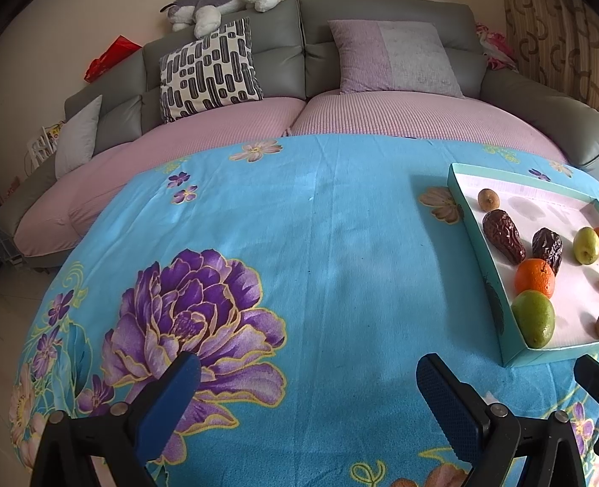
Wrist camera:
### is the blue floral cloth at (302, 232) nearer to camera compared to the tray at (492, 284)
no

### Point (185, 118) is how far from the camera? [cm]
75.5 cm

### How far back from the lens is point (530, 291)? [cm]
11.9 cm

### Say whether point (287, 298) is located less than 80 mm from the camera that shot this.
no

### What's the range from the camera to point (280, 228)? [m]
0.251 m

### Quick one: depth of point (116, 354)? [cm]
16.6 cm

